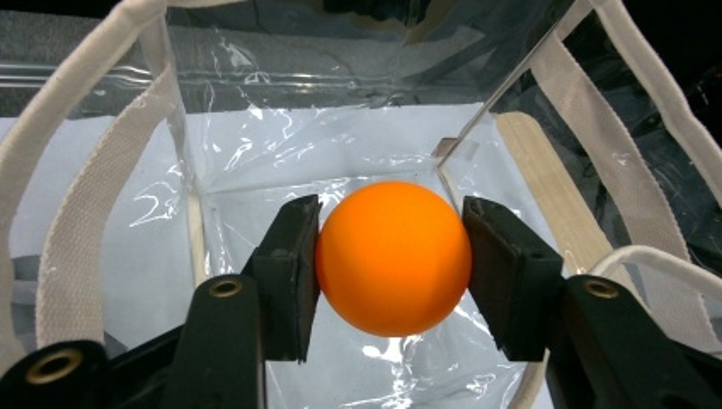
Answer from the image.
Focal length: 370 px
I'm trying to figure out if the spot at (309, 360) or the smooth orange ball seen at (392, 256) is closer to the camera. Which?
the smooth orange ball seen at (392, 256)

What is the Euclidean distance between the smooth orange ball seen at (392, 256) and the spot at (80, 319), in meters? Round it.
0.11 m

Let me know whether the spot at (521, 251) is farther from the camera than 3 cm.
yes

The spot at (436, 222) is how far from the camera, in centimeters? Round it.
9 cm

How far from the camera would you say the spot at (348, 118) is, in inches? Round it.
15 in

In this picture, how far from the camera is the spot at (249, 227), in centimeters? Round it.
30 cm

